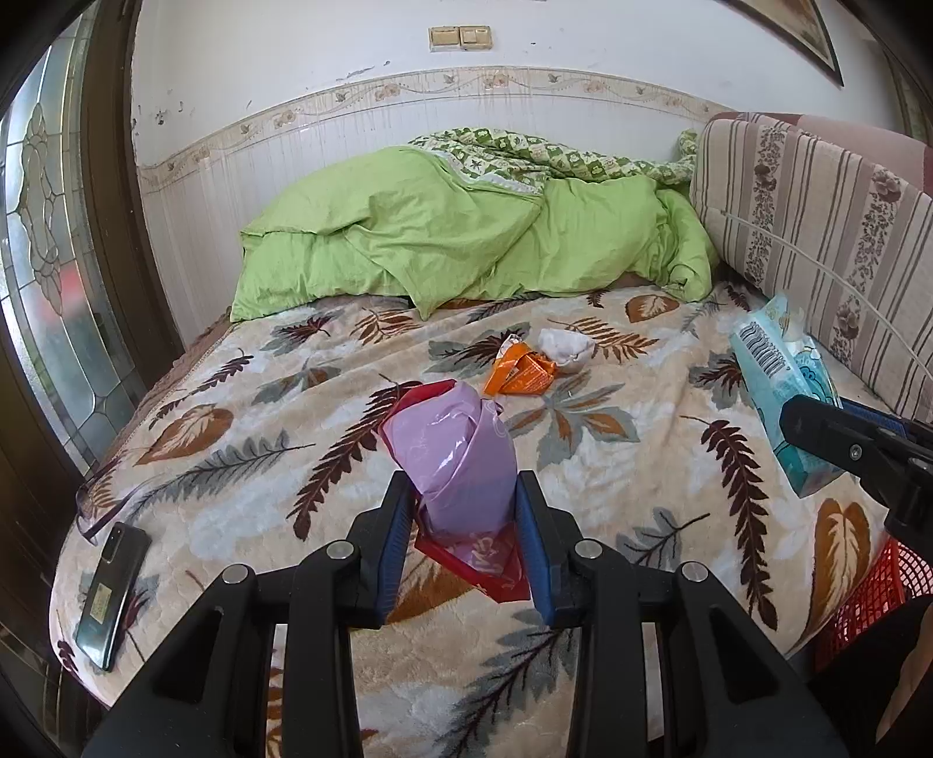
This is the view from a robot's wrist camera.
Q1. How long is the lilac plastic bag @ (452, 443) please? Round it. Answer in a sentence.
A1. I make the lilac plastic bag @ (452, 443) about 2 inches.

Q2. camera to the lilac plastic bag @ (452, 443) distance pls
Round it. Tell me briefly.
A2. About 4 inches from the camera.

